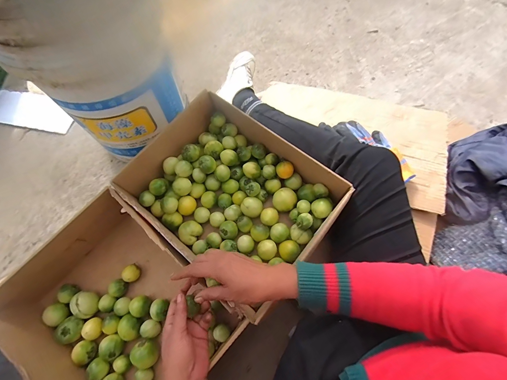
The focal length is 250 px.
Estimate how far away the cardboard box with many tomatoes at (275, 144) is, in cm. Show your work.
Edges: (152, 142), (306, 259)
True span ≈ 37.6 cm
Apparent span = √((306 − 152)² + (259 − 142)²) = 193 px
Depth = focal length × true span ÷ apparent span = 250 × 37.6 ÷ 193 = 48.7 cm
